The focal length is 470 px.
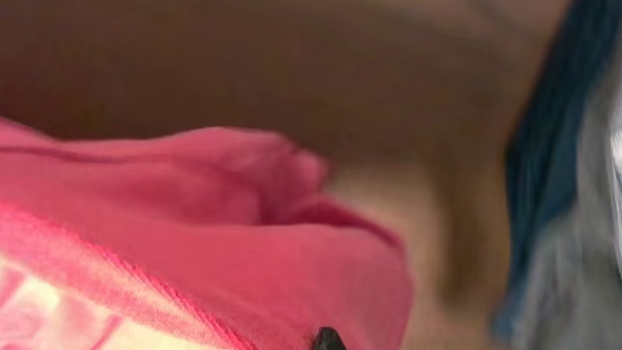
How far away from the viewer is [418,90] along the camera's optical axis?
313 millimetres

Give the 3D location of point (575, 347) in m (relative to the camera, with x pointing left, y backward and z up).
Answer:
(-0.119, -0.205, -0.078)

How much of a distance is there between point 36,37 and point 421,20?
28.9 cm

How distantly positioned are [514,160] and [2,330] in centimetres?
38.8

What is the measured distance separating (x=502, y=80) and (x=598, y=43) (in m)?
0.062

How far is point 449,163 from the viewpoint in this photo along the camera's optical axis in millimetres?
308

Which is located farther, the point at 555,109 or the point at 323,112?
the point at 323,112

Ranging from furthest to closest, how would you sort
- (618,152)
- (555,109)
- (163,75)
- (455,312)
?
1. (163,75)
2. (455,312)
3. (555,109)
4. (618,152)

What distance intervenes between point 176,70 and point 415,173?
0.186 metres

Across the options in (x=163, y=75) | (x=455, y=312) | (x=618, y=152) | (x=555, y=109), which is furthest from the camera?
(x=163, y=75)

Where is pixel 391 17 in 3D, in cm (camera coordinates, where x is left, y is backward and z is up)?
(-5.4, -31.7, 10.5)

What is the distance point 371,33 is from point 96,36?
0.205 meters

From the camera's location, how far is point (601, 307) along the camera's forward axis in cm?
20.9

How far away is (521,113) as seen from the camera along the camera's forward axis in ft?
0.989

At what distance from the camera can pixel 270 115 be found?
32.8cm

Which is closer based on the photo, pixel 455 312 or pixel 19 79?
pixel 455 312

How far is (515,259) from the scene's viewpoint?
0.284m

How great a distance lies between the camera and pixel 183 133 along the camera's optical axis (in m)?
0.305

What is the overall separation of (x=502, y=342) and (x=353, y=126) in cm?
17.2

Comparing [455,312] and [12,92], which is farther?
[12,92]

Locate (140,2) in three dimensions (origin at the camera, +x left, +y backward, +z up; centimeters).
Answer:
(12.6, -34.6, 12.8)

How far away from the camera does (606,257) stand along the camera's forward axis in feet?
0.703

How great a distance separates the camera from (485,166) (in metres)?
0.305
